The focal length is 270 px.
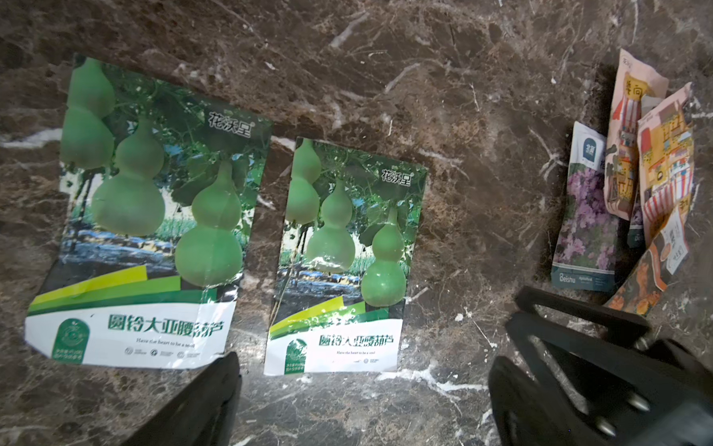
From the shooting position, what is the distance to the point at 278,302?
0.699 ft

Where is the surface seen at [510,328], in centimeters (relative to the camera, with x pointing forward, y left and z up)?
(17.4, -10.1, -6.5)

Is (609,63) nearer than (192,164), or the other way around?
(192,164)

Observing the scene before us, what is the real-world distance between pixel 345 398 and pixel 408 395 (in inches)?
2.51

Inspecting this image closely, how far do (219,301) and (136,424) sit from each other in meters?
0.100

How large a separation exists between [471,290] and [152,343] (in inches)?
10.47

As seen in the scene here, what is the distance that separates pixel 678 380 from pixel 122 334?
0.305 meters

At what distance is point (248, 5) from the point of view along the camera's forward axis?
0.191 metres

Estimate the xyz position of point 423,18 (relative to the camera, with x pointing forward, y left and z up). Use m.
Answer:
(0.231, -0.058, 0.166)

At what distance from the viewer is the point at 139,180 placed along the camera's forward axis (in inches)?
6.88

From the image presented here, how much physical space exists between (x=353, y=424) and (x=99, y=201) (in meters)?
0.252

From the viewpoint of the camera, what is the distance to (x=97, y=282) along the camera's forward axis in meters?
0.172

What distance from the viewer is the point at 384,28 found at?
22.1 centimetres

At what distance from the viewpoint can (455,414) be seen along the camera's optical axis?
0.277 meters

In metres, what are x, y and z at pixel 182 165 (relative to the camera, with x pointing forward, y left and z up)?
(0.182, 0.117, 0.036)

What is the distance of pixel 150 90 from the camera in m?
0.173

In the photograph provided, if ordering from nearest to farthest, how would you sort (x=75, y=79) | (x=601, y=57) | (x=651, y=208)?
(x=75, y=79)
(x=601, y=57)
(x=651, y=208)

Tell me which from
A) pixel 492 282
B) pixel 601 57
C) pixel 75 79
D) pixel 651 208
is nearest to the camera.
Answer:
pixel 75 79

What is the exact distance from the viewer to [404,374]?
10.02 inches

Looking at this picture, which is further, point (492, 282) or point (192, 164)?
point (492, 282)

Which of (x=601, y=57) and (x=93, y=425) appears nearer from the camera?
(x=93, y=425)

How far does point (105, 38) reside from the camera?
0.170 meters
